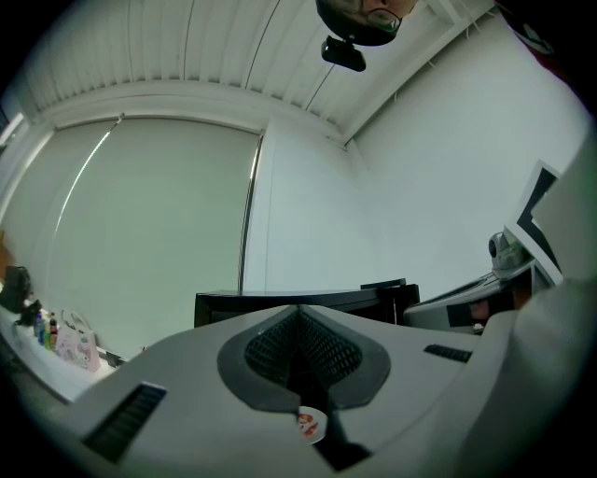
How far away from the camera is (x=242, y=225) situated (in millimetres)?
979

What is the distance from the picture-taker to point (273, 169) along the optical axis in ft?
3.51

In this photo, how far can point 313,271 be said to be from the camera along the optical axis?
0.93 meters

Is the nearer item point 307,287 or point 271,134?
point 307,287

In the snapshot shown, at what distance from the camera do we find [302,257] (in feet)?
3.04

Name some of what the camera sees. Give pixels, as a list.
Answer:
- fridge [280, 301]
- plate [311, 426]

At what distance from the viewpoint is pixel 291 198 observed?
41.14 inches

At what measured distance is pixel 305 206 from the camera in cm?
107.1

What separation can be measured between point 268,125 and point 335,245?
1369mm

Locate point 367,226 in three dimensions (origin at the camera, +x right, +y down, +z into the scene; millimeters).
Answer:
(688, -109, 1317)

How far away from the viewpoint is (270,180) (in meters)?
1.02

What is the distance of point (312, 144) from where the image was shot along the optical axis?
1.40 meters

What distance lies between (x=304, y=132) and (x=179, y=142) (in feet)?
4.35

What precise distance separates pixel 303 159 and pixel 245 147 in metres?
0.59

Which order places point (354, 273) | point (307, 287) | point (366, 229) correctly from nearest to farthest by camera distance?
point (307, 287)
point (354, 273)
point (366, 229)

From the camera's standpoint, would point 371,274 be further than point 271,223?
Yes

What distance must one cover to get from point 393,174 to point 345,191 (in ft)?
1.79

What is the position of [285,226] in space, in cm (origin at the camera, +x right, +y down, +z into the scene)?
(-8.1, -7.4, 94.6)
